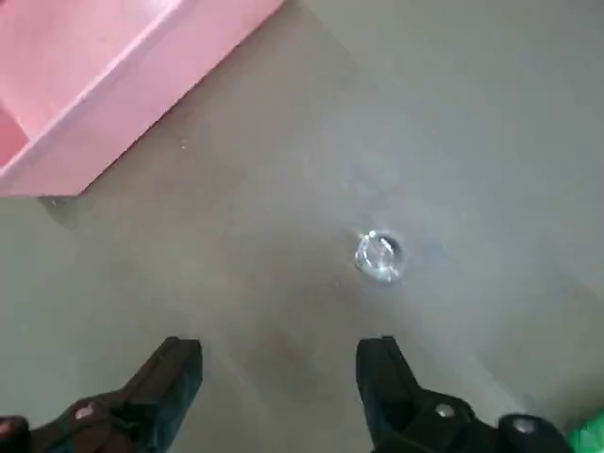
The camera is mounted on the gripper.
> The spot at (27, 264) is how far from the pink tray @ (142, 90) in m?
0.239m
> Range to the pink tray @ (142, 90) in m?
0.311m
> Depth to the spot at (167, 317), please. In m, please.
0.365m
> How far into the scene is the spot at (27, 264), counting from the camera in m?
0.391m
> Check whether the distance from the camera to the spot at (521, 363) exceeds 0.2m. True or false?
true
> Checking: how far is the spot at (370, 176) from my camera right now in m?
0.335m
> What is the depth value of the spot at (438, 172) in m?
0.326m
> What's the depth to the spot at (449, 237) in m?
0.323m
